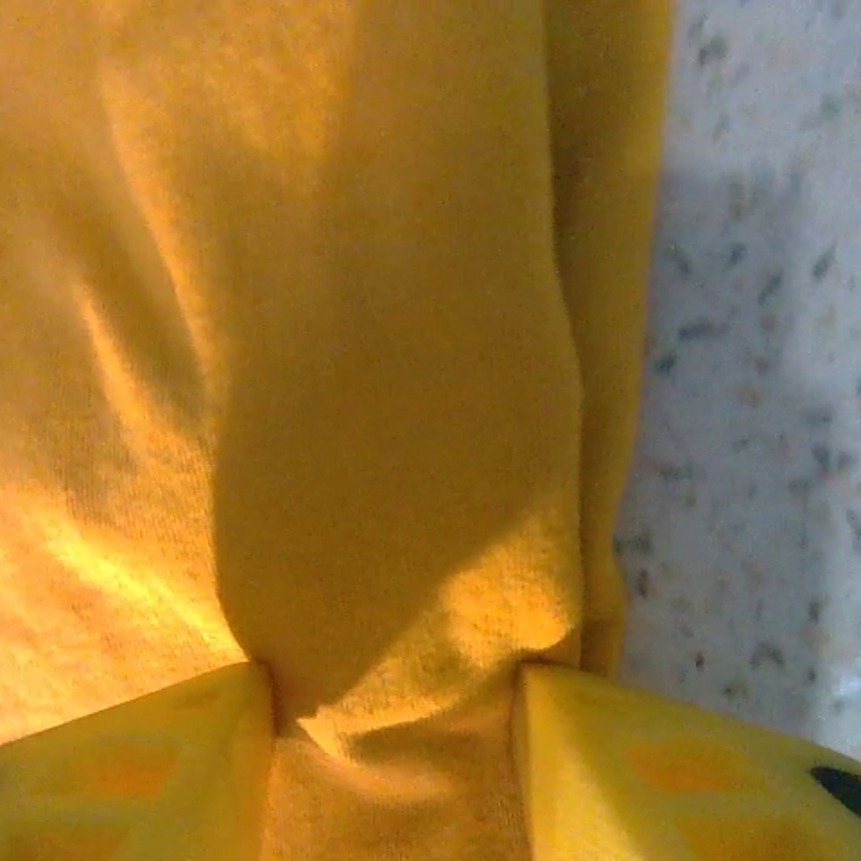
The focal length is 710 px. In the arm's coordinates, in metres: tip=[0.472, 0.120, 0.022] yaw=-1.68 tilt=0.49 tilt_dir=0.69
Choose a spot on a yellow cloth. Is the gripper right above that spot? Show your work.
Yellow cloth: pixel (347, 359)
Spot straight below the gripper: (393, 698)
Error right in the image ≈ -0.004 m
Error up in the image ≈ 0.045 m
Image right, in the arm's axes = (cos(yaw), sin(yaw)) = (cos(-1.68), sin(-1.68)) = (-0.109, -0.994)
Image up, in the arm's axes = (-sin(yaw), cos(yaw)) = (0.994, -0.109)
Move = error right * image right + error up * image up = -0.004 * (-0.109, -0.994) + 0.045 * (0.994, -0.109) = (0.045, -0.001) m
New position = tip + move = (0.472, 0.120) + (0.045, -0.001) = (0.517, 0.119) m
Distance to move = sqrt(0.045^2 + (-0.001)^2) = 0.045 m
Lined up (within 0.02 m)? 0.045 >= 0.02, so no
